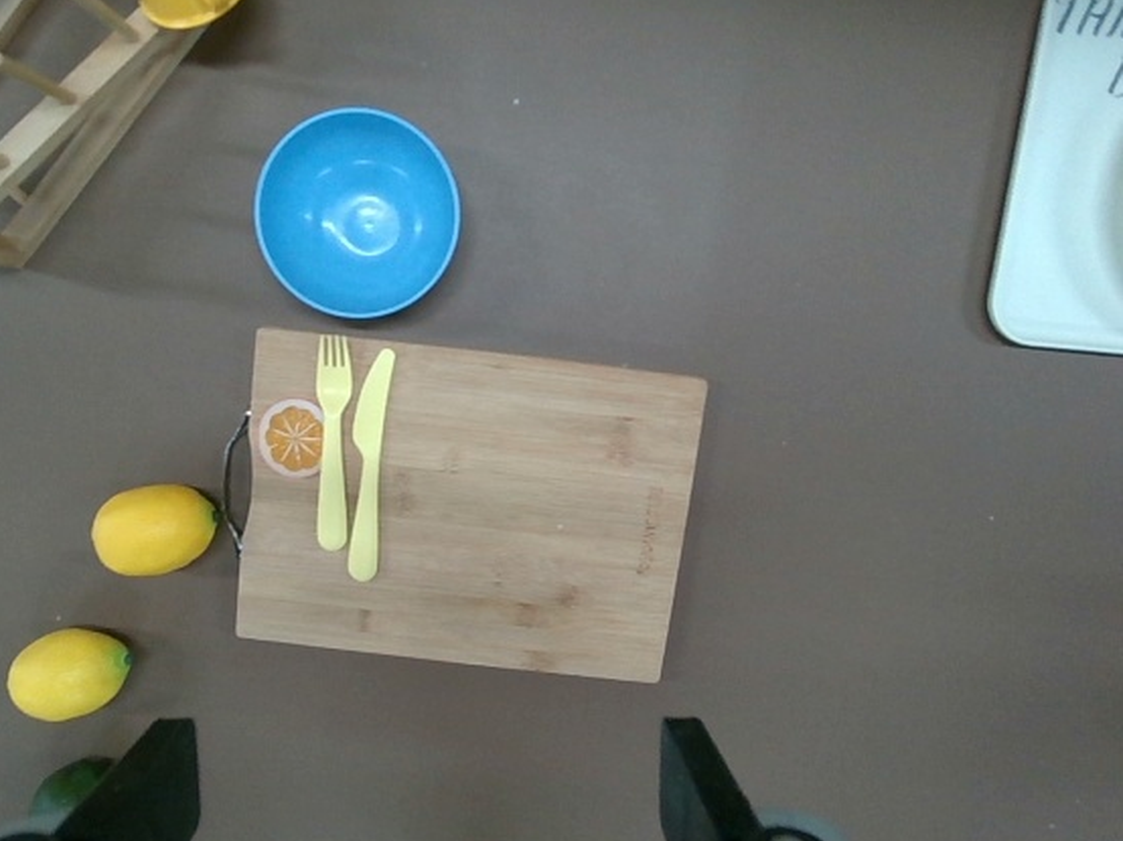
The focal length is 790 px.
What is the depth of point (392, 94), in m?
0.555
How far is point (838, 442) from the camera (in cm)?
59.1
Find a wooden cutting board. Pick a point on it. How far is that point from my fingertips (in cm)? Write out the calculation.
Where the fingertips would meet: at (431, 735), depth ≈ 16.4 cm
Wooden cutting board: at (536, 485), depth ≈ 58.3 cm
Ahead = object depth − fingertip depth = 58.3 − 16.4 = 41.9 cm
Right of the fingertips ≈ 5.1 cm
Down from the fingertips ≈ -2.8 cm
Total distance = √(ahead² + right² + down²) = √(41.9² + 5.1² + (-2.8)²) = 42.3 cm
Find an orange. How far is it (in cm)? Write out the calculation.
Pixel: (292, 420)
Edges: (287, 474), (292, 400)
Apparent size = √((292 − 287)² + (474 − 400)²) = 74 px
True size ≈ 5.5 cm
Distance from the camera = focal length × true size ÷ apparent size = 790 × 5.5 ÷ 74 = 58.7 cm
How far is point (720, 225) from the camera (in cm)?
56.9
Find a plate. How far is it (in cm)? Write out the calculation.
Pixel: (355, 201)
Edges: (356, 108), (356, 317)
Apparent size = 317 − 108 = 209 px
True size ≈ 13.6 cm
Distance from the camera = focal length × true size ÷ apparent size = 790 × 13.6 ÷ 209 = 51.4 cm
